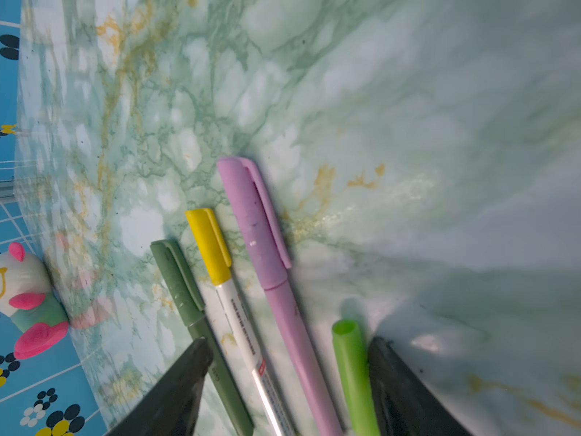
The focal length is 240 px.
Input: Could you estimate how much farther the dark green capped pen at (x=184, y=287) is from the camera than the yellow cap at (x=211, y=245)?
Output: 31 mm.
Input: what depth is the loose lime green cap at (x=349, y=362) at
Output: 94 mm.
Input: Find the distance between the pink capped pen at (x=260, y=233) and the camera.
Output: 104 mm.
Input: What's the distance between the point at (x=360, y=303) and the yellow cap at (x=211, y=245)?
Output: 79 mm.
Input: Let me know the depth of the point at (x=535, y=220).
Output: 62 mm.
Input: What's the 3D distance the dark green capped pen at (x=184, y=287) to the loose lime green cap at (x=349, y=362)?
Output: 114 mm.
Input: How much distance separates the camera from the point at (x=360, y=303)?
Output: 96 mm.
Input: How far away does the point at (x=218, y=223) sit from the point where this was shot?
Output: 134 mm.
